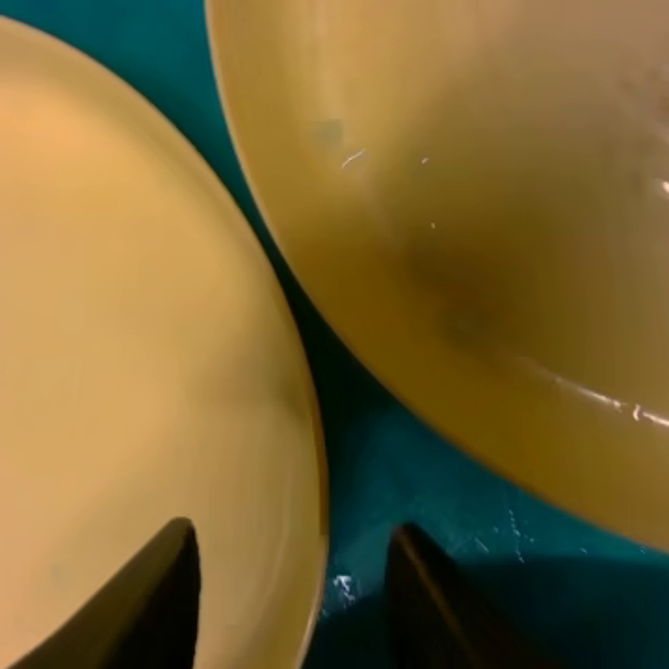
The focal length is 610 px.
A puck slides from the blue tray at (616,604) horizontally toward the right border of the image. Will it go over the image's central vertical line?
Answer:
no
Drag the blue tray at (616,604) horizontally toward the nearest side edge of the frame. Which of its sides is at the front, right or left?
Answer:
right
